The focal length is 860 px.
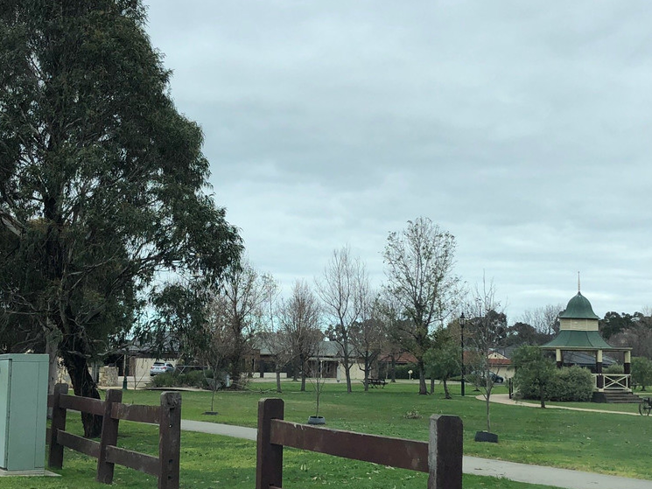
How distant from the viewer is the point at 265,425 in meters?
7.04

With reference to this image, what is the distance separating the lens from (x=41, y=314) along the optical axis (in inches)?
698

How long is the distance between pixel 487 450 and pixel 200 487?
24.1 ft

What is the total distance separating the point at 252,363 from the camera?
62966 millimetres

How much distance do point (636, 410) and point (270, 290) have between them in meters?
27.2

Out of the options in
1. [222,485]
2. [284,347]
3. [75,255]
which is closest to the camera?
[222,485]

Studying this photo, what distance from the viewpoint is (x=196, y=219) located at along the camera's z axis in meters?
17.7

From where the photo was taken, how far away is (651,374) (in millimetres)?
64876

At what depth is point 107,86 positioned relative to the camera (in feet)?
58.7

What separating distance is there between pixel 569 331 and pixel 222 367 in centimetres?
2368

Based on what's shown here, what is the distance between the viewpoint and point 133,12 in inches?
758

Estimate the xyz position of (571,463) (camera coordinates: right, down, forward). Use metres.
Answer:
(4.10, 3.67, 14.34)

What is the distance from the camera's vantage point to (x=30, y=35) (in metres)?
18.2

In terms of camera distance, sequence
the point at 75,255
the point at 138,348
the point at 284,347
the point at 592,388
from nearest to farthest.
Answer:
the point at 75,255
the point at 138,348
the point at 592,388
the point at 284,347

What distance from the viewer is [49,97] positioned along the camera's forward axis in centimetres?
1775

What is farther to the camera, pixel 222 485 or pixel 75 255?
pixel 75 255

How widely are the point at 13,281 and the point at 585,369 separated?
134 feet

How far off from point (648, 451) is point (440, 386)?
56.3m

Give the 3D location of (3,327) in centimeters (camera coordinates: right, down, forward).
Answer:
(-714, 184, 1893)

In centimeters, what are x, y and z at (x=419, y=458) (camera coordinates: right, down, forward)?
(57, 131, 524)

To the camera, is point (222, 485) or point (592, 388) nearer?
point (222, 485)

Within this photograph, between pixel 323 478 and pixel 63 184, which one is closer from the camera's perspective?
pixel 323 478

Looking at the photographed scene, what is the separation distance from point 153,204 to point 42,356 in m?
7.49
